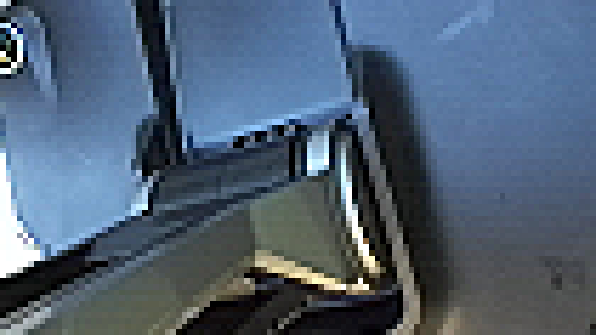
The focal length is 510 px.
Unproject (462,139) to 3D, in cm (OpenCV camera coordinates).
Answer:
(11.7, -2.0, 37.9)

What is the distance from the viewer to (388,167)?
0.391m

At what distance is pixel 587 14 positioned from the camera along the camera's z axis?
0.356 meters

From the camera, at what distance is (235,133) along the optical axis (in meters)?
0.485

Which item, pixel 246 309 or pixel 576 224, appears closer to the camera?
pixel 246 309

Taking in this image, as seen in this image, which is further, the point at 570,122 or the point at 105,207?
the point at 105,207

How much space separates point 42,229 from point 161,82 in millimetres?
215

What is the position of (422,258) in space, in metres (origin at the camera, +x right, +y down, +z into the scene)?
(0.091, 0.067, 0.386)

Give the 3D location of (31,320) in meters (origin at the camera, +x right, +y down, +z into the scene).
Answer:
(-0.078, 0.045, 0.144)

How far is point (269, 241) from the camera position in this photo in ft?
0.892

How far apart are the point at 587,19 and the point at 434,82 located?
0.338ft

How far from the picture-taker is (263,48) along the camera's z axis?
1.537 ft

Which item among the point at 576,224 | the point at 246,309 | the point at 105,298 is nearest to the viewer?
the point at 105,298

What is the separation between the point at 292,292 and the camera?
0.295 m

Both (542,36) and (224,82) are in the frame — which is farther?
(224,82)

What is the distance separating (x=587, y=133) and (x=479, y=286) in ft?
0.415

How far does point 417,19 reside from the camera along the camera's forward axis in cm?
39.2

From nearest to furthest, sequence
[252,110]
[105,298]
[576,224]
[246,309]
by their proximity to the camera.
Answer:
[105,298] < [246,309] < [576,224] < [252,110]

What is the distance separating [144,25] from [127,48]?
0.028 metres

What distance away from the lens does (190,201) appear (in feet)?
1.176

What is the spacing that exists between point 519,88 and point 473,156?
0.056m

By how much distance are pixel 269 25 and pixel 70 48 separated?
0.714 ft

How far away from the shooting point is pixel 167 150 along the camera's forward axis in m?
0.496
